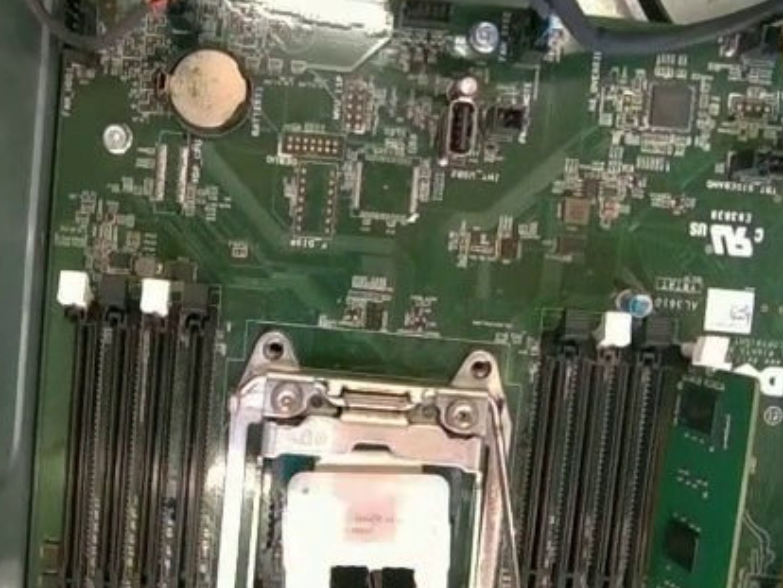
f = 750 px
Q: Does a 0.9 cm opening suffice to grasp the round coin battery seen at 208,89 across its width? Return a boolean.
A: false
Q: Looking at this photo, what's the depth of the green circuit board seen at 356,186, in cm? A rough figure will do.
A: Looks like 20 cm.
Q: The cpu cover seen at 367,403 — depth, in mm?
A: About 198 mm.
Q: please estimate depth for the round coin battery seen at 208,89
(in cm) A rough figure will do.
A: I'd say 19 cm.
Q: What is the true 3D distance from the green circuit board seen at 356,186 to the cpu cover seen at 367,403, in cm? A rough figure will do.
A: My estimate is 6 cm.
